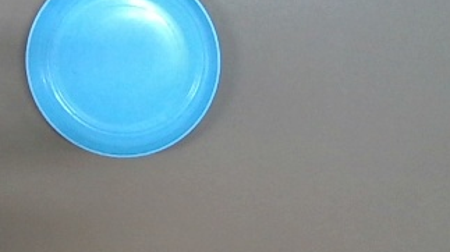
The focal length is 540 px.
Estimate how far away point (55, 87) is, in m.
0.562
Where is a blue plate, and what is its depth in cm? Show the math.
Location: (121, 42)
Opposite edges: (27, 60), (219, 60)
Size in the image = 219 - 27 = 192 px
Actual size ≈ 19.6 cm
Depth = focal length * actual size / size in the image = 540 * 19.6 / 192 = 55.1 cm
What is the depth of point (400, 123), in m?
0.578
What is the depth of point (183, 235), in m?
0.613
